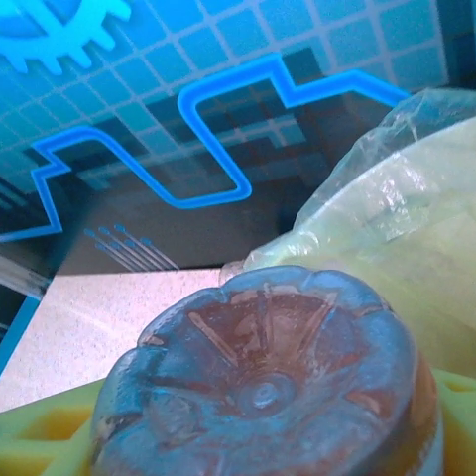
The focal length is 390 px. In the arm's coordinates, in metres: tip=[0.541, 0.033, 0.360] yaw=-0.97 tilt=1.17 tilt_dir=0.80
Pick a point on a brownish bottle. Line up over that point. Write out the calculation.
Brownish bottle: at (266, 382)
Going straight down, the gripper lands at: (287, 386)
Offset right in the picture ≈ 0.007 m, after correcting for the viewing angle (in raw pixels, the point is left of the landing spot)
Offset up in the picture ≈ -0.008 m
Picture right, in the arm's axes = (cos(yaw), sin(yaw)) = (cos(-0.97), sin(-0.97)) = (0.565, -0.825)
Picture up, in the arm's axes = (-sin(yaw), cos(yaw)) = (0.825, 0.565)
Move = offset right × picture right + offset up × picture up = 0.007 × (0.565, -0.825) + (-0.008) × (0.825, 0.565) = (-0.003, -0.010) m
New position = tip + move = (0.541, 0.033) + (-0.003, -0.010) = (0.538, 0.023) m
Length of the move = √((-0.003)² + (-0.010)²) = 0.010 m
Lined up before the move (within 0.02 m)? 0.010 < 0.02, so yes
